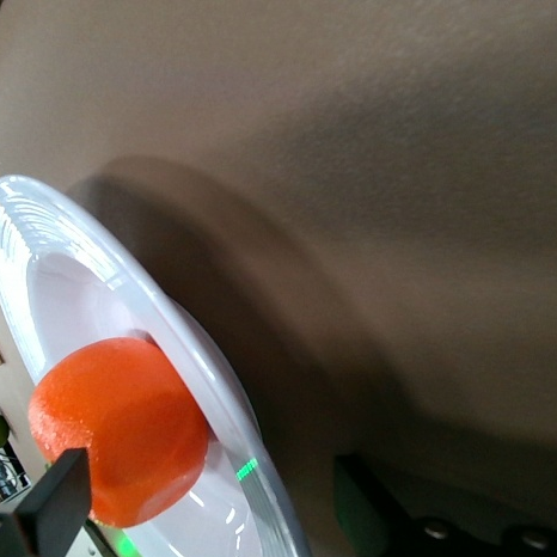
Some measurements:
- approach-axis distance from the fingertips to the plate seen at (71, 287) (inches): 2.3
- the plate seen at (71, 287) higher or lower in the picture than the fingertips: higher
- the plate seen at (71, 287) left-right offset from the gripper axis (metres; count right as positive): -0.070
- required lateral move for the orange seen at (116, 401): left
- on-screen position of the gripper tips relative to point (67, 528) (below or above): above
